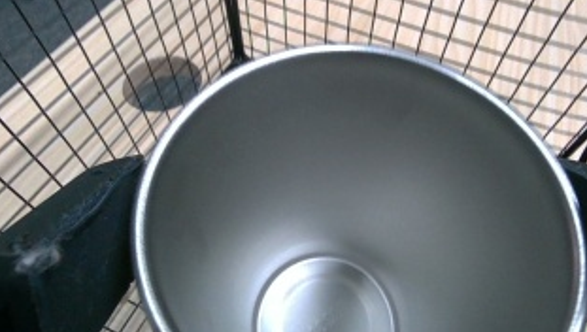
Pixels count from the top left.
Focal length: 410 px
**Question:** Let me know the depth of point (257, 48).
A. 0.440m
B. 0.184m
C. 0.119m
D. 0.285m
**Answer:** D

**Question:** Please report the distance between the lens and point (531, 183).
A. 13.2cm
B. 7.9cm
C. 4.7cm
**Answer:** B

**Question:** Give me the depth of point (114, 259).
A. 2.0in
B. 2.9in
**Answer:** B

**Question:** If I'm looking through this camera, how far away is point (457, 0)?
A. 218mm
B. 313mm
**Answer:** B

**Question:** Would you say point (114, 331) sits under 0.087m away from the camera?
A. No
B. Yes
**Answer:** A

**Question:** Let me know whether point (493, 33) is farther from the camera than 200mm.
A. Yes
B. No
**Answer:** A

